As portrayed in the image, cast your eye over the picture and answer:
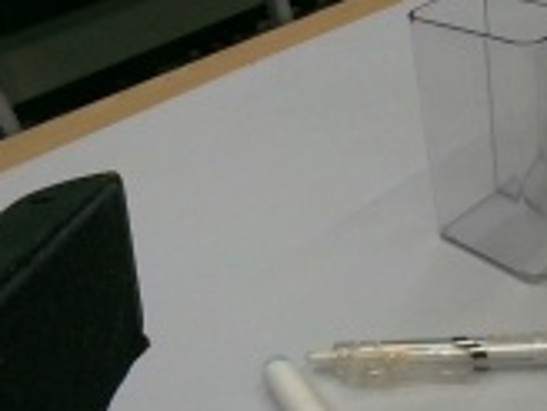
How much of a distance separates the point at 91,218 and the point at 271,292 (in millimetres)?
229

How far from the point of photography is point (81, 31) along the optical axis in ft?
6.187

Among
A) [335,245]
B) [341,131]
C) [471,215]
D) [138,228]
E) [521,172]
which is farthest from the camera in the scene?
[341,131]

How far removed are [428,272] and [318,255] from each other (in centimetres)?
5.4

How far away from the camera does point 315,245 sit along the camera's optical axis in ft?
1.109

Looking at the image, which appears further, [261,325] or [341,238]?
[341,238]

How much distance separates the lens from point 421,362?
25.9 centimetres

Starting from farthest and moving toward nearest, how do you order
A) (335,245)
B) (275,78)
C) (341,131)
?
(275,78) > (341,131) > (335,245)

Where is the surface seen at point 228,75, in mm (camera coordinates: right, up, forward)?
(-30, 93, 537)

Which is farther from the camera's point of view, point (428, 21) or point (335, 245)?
point (335, 245)

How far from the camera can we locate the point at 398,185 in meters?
0.364

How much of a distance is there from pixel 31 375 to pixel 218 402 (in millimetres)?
198

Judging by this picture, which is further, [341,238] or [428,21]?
[341,238]

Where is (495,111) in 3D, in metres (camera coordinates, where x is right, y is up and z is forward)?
(0.079, 0.034, 0.252)

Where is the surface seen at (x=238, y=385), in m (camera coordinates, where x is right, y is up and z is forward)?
(-0.012, -0.068, 0.276)

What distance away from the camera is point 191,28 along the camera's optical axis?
2031 millimetres

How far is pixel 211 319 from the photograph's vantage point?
0.312 meters

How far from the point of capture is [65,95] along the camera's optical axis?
6.695 feet

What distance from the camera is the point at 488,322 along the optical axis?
0.882ft

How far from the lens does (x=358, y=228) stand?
34.0 centimetres

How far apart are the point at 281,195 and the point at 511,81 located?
16.7 centimetres

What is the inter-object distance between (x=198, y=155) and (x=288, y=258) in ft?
0.423
